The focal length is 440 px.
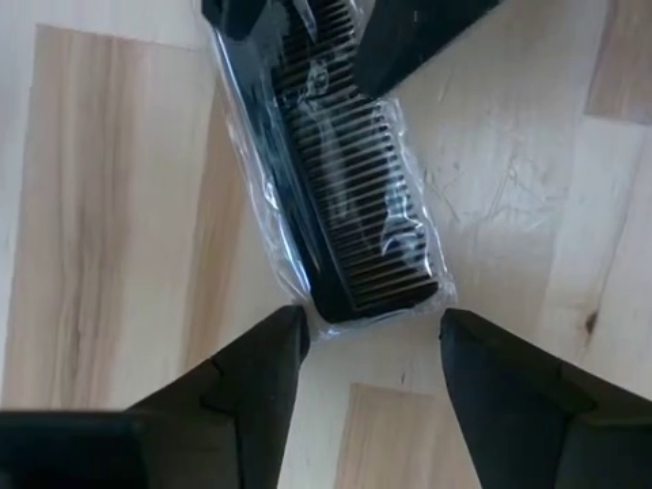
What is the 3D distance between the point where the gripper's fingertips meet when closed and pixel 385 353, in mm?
19

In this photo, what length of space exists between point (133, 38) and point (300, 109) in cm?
3.3

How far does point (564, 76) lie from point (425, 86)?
2.7 cm

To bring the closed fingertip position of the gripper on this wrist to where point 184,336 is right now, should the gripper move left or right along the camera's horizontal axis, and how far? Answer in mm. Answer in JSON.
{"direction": "left", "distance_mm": 40}

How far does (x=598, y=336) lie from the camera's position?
0.299ft

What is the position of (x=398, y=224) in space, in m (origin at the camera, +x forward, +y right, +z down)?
(0.087, 0.014, -0.004)

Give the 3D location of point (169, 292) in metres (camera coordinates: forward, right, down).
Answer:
(0.088, -0.031, 0.010)

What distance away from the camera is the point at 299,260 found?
88 millimetres

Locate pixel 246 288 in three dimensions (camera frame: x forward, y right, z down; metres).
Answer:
(0.088, -0.016, 0.009)

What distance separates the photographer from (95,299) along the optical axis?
0.088 metres

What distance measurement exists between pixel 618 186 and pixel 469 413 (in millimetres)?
54

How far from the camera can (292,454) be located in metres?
0.094

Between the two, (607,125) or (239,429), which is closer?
(239,429)

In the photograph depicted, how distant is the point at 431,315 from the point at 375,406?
2.3cm

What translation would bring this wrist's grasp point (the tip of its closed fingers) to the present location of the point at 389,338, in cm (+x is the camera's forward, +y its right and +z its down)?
(-1.9, 0.2, 0.0)

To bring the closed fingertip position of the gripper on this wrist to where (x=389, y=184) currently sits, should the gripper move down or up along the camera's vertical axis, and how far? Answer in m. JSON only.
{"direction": "up", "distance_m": 0.031}

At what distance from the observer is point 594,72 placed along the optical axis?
0.276ft

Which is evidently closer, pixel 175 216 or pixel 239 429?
pixel 239 429

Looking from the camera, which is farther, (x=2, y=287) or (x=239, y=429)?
(x=2, y=287)

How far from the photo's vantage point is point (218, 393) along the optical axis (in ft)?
0.203

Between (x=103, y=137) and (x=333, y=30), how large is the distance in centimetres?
4.8

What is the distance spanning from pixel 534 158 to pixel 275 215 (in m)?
0.052

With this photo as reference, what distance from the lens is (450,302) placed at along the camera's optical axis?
3.50 inches

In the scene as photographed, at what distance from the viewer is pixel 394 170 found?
0.281 ft

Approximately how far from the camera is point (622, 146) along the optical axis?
8.6 cm
